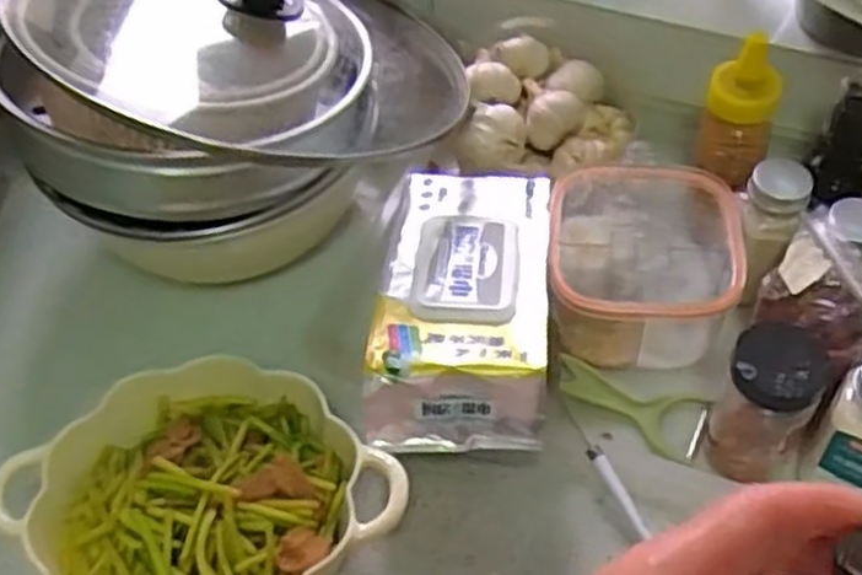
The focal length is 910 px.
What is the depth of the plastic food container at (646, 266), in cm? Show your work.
Opposite edges: (646, 165), (646, 368)
Physical span ≈ 15.4 cm
Apparent span = 368 - 165 = 203 px
Distance = focal length · physical span / apparent span = 910 · 15.4 / 203 = 69.0 cm
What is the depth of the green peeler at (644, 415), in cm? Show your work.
Opposite edges: (558, 387), (705, 432)
Physical span ≈ 11.0 cm
Apparent span = √((705 - 558)² + (432 - 387)²) = 154 px
Distance = focal length · physical span / apparent span = 910 · 11.0 / 154 = 65.0 cm
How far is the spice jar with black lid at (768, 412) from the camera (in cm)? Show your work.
Opposite edges: (795, 325), (740, 483)
Physical span ≈ 11.1 cm
Apparent span = √((795 - 740)² + (483 - 325)²) = 167 px
Distance = focal length · physical span / apparent span = 910 · 11.1 / 167 = 60.5 cm
